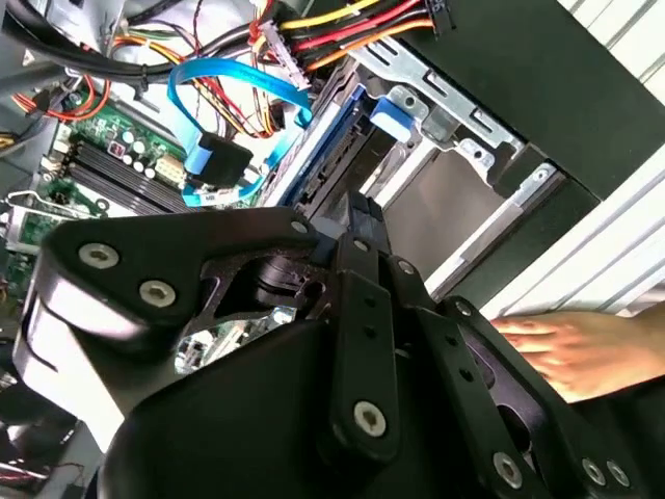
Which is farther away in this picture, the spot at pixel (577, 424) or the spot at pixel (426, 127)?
spot at pixel (426, 127)
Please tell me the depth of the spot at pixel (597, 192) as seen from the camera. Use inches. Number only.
6.1
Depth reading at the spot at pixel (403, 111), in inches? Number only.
6.2
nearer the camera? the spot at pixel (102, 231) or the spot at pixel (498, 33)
spot at pixel (102, 231)
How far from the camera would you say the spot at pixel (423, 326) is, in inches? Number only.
3.8
